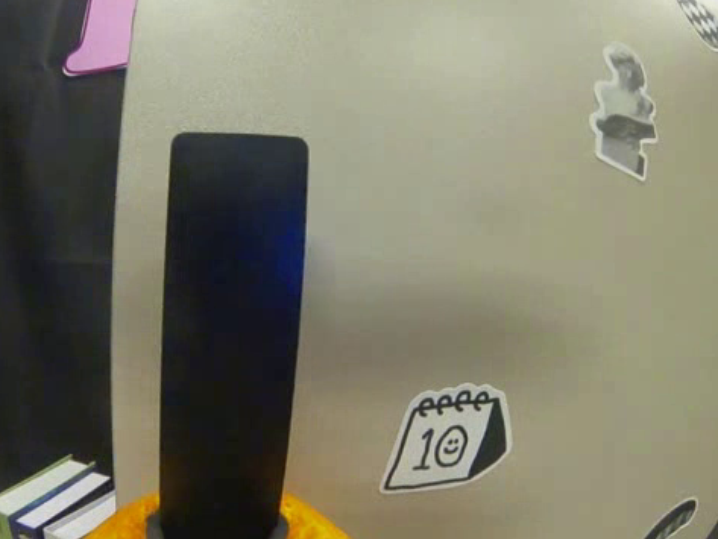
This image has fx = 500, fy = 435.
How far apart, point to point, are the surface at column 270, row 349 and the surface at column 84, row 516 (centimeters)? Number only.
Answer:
47.3
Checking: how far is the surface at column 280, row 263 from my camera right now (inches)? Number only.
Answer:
4.3
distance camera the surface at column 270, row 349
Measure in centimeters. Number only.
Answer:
11.0
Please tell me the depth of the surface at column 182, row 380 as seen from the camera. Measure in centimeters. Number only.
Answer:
10.7
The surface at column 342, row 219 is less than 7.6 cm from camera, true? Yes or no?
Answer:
no
